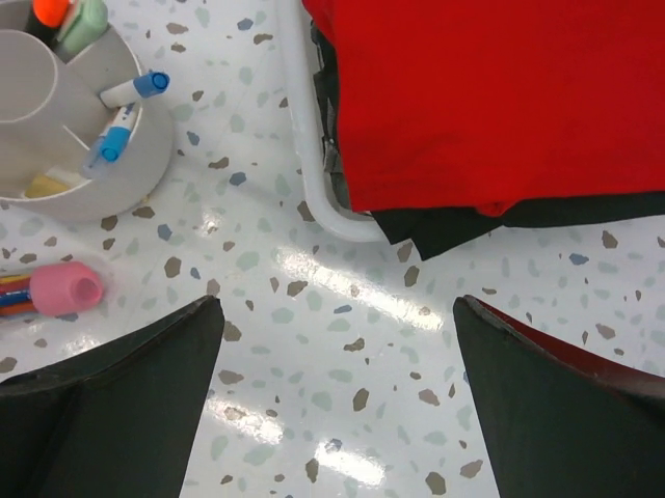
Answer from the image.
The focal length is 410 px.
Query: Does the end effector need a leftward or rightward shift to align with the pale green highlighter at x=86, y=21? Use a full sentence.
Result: The pale green highlighter at x=86, y=21 lies to the gripper's left.
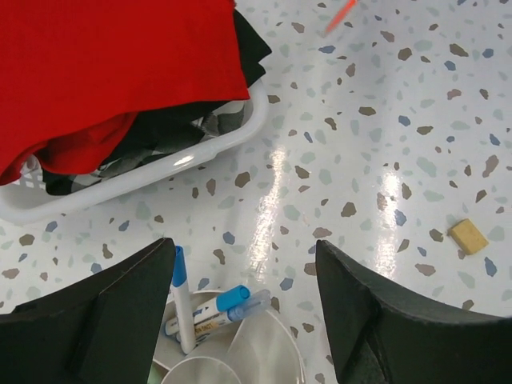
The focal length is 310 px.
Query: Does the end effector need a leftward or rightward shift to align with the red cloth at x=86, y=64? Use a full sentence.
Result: The red cloth at x=86, y=64 lies to the gripper's left.
